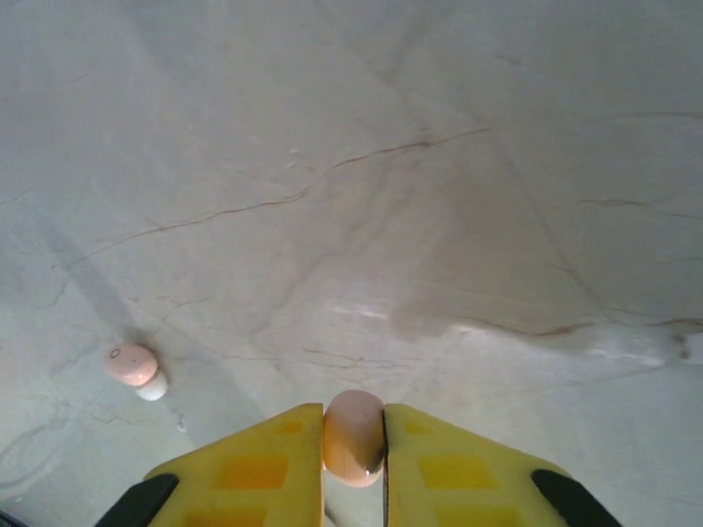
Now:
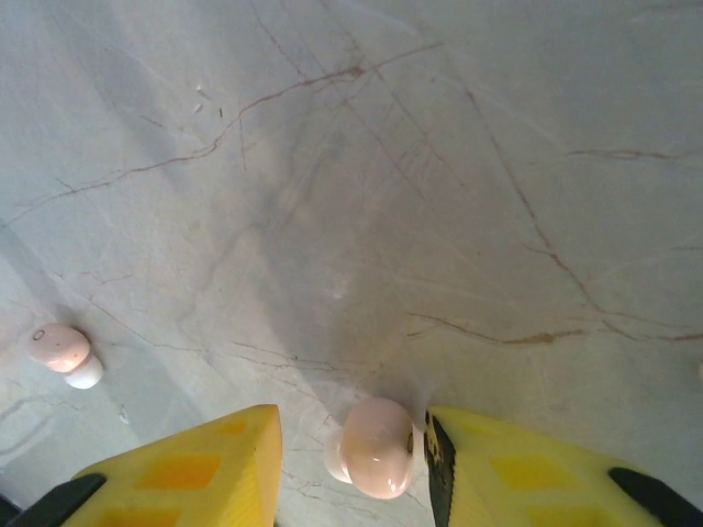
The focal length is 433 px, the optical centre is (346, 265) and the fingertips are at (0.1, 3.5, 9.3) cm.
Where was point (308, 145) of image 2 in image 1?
[384, 194]
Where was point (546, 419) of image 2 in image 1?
[566, 391]
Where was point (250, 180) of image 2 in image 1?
[332, 219]
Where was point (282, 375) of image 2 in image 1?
[347, 375]
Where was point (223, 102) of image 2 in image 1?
[314, 162]
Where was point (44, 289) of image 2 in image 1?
[115, 313]
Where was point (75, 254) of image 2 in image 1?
[154, 281]
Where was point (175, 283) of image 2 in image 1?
[252, 303]
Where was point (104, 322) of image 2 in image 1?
[175, 339]
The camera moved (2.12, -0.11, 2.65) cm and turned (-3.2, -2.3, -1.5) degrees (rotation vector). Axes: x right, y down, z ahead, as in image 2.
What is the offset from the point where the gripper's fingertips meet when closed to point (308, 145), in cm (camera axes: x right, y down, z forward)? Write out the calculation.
Same point in image 1: (384, 194)
Lens distortion: small
Without the rotation = (384, 194) rotated by (3.2, 2.3, 1.5) degrees = (404, 170)
Shift in x = 404 - 308 = 96 px
Pixels from centre = 404 - 346 = 58 px
Depth = (focal length * move right - pixels from centre * move ahead) / shift = (433 * 2.12 - 58 * 2.65) / 96 = (917.96 - 153.7) / 96 = 764.26 / 96 = 8.0 cm
Right of the camera = (x - centre x) * depth / focal length = (308 - 346) * 8.0 / 433 = -0.7 cm
Down from the camera = (y - centre y) * depth / focal length = (145 - 265) * 8.0 / 433 = -2.2 cm
Offset = (right, down, depth) - fingertips = (-0.7, -2.2, 8.0) - (0.1, 3.5, 9.3) = (-0.8, -5.7, -1.3) cm
Between the fingers? no
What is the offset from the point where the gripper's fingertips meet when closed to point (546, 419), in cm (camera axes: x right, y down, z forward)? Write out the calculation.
Same point in image 1: (566, 391)
Lens distortion: small
Without the rotation = (566, 391) rotated by (3.2, 2.3, 1.5) degrees = (582, 373)
Shift in y = 373 - 419 = -46 px
Pixels from centre = 373 - 265 = 108 px
Depth = (focal length * move down - pixels from centre * move ahead) / shift = (433 * (-0.11) - 108 * 2.65) / (-46) = (-47.63 - 286.2) / (-46) = -333.83 / (-46) = 7.3 cm
Right of the camera = (x - centre x) * depth / focal length = (546 - 346) * 7.3 / 433 = 3.4 cm
Down from the camera = (y - centre y) * depth / focal length = (419 - 265) * 7.3 / 433 = 2.6 cm
Offset = (right, down, depth) - fingertips = (3.4, 2.6, 7.3) - (0.1, 3.5, 9.3) = (3.3, -0.9, -2.0) cm
Between the fingers? maybe
